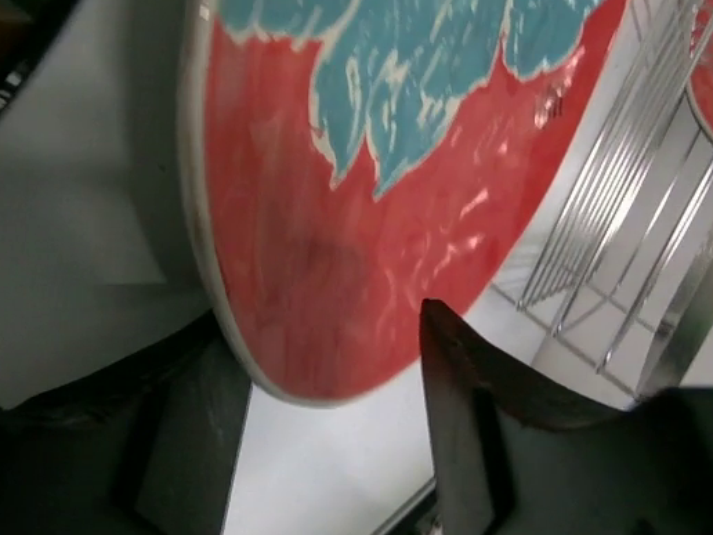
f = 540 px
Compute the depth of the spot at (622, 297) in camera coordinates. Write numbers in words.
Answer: Sixty centimetres.
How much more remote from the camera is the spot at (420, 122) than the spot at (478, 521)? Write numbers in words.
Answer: Nine centimetres.
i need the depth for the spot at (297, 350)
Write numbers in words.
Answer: Fourteen centimetres.
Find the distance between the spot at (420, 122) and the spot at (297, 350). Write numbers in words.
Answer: Eight centimetres.
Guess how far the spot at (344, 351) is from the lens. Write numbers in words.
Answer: Sixteen centimetres.
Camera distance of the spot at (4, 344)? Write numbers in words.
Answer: Ten centimetres.
